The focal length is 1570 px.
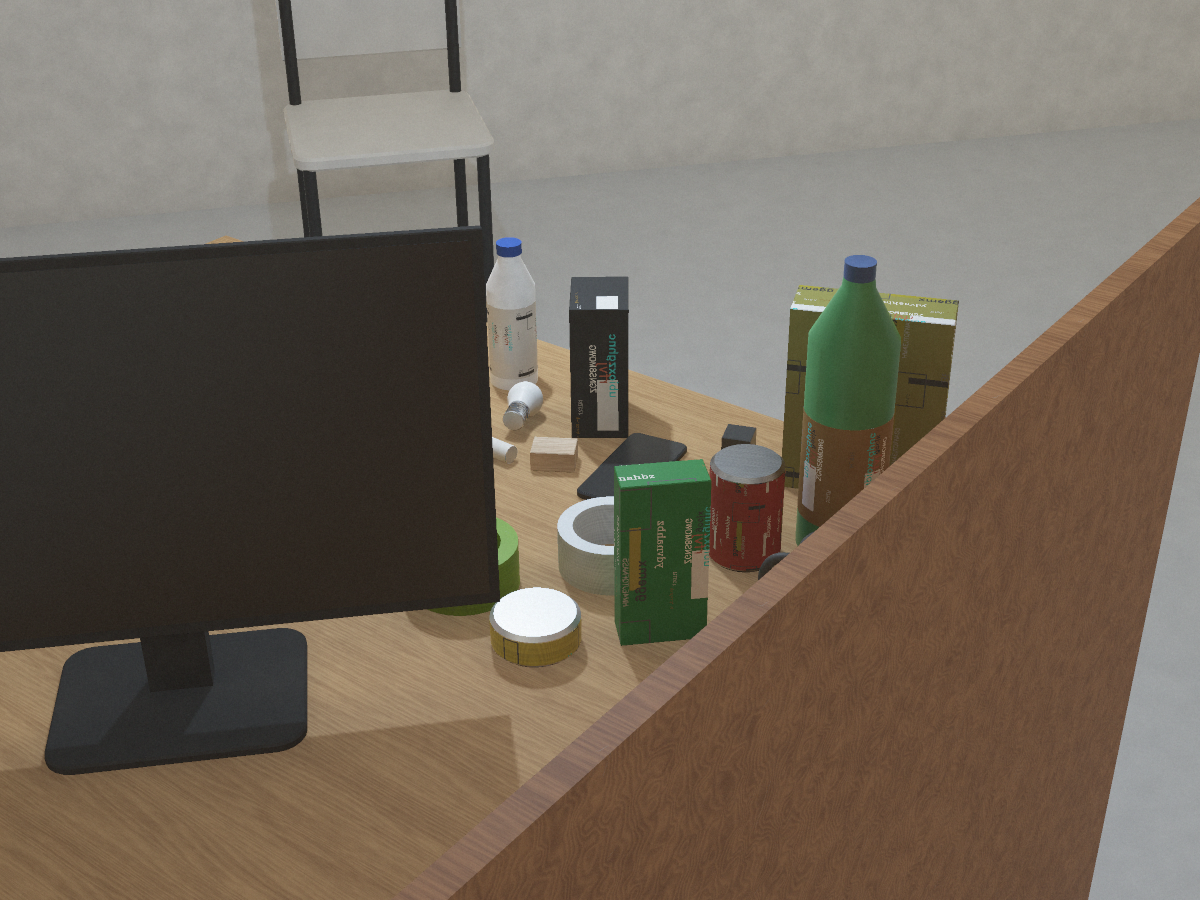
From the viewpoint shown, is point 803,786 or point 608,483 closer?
point 803,786

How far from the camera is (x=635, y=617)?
145.5 centimetres

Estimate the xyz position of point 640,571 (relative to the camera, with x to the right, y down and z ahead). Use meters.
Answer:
(0.037, 0.110, 1.430)

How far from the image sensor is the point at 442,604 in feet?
4.57

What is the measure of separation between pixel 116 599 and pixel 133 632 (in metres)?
0.04

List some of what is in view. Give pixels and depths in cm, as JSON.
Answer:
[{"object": "monitor", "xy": [234, 473], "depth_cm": 129.4}, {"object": "can", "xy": [535, 627], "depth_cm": 143.8}]

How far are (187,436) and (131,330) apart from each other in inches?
4.00

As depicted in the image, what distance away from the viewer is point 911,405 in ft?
5.33

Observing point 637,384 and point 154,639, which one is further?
point 637,384

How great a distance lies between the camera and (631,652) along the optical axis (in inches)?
57.54

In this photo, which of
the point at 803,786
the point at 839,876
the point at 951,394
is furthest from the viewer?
the point at 951,394

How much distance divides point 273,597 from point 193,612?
6.9cm

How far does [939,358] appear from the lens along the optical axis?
1.59m

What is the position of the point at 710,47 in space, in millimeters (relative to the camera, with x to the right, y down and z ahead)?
(315, -1148, 4490)

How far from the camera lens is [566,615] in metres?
1.45

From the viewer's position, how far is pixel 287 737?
4.418 ft

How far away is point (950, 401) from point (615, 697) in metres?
2.13

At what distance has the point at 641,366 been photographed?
11.572 ft
